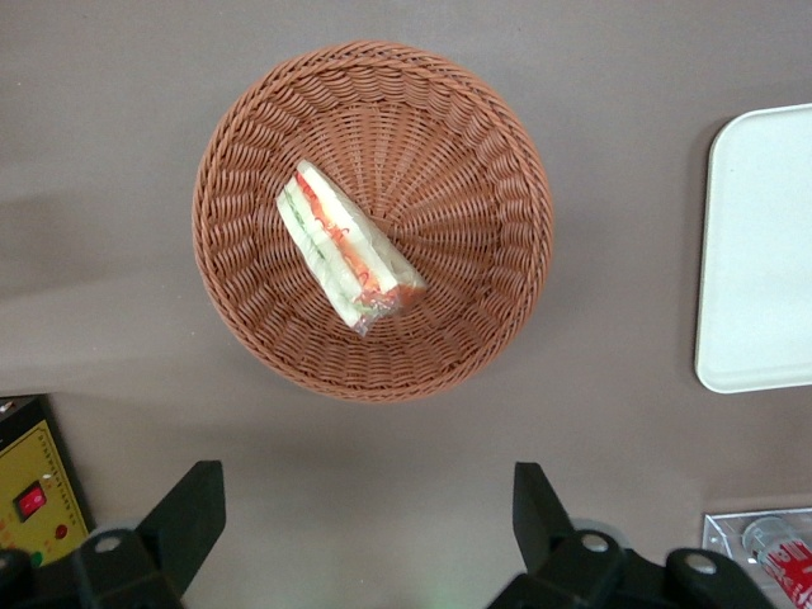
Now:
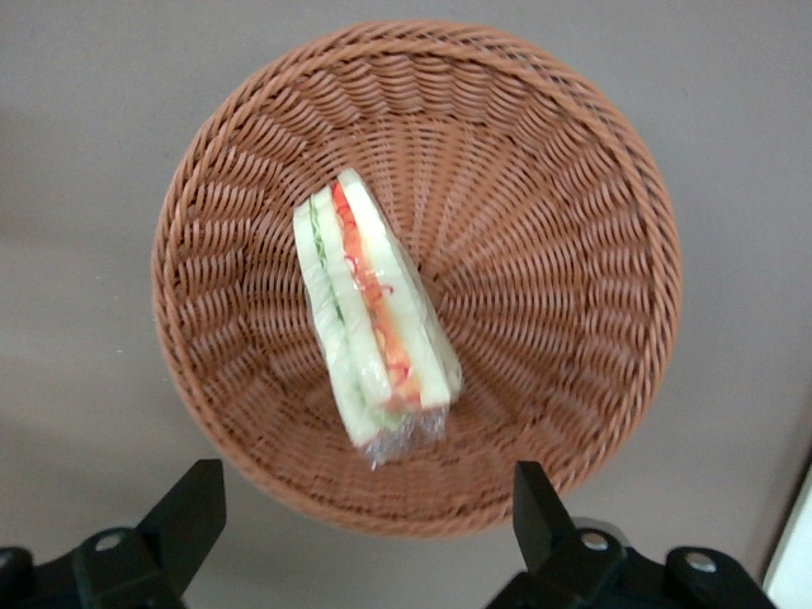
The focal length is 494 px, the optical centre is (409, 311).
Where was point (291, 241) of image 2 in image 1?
[281, 221]
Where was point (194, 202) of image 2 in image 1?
[211, 214]
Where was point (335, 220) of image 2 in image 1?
[303, 197]
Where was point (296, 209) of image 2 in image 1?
[277, 198]
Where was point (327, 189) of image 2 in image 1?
[293, 178]
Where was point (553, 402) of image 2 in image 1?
[495, 278]
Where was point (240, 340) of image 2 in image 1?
[269, 299]
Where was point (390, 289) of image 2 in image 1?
[347, 230]
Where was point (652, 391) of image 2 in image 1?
[549, 249]
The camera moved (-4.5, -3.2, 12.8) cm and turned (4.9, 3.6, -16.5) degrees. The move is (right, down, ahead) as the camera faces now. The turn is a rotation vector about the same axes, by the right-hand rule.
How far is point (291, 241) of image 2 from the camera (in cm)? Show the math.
In image 1: (281, 221)
Lens distortion: small
Corrected for the turn = (281, 221) rotated by (-4.9, -3.6, 16.5) degrees = (275, 225)
Shift in x = 275 - 291 = -16 px
Pixels from centre = 275 - 409 = -134 px
Depth = (focal length * move right - pixels from centre * move ahead) / shift = (494 * (-4.5) - (-134) * 12.8) / (-16) = (-2223 - (-1715.2)) / (-16) = -507.8 / (-16) = 31.7 cm
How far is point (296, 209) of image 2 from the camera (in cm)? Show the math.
In image 1: (277, 198)
Lens distortion: small
Corrected for the turn = (277, 198) rotated by (-4.9, -3.6, 16.5) degrees = (278, 203)
Shift in x = 278 - 296 = -18 px
Pixels from centre = 278 - 409 = -131 px
Depth = (focal length * move right - pixels from centre * move ahead) / shift = (494 * (-4.5) - (-131) * 12.8) / (-18) = (-2223 - (-1676.8)) / (-18) = -546.2 / (-18) = 30.3 cm
